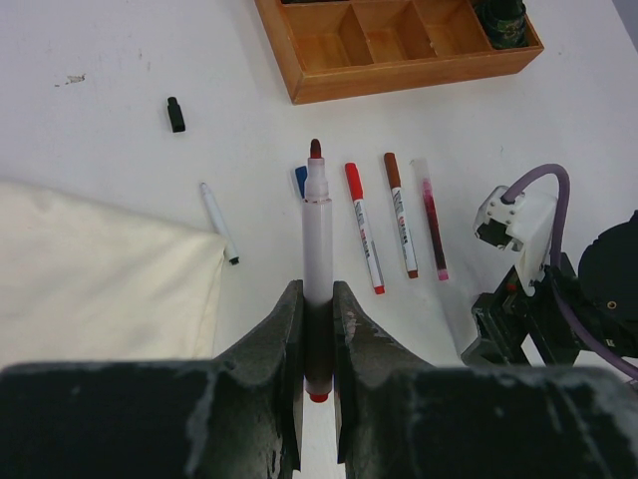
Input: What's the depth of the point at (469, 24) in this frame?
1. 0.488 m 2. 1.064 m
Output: 1
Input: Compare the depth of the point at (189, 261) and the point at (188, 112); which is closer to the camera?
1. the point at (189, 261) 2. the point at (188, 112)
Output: 1
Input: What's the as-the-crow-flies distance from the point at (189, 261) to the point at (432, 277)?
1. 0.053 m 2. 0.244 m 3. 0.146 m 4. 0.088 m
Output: 2
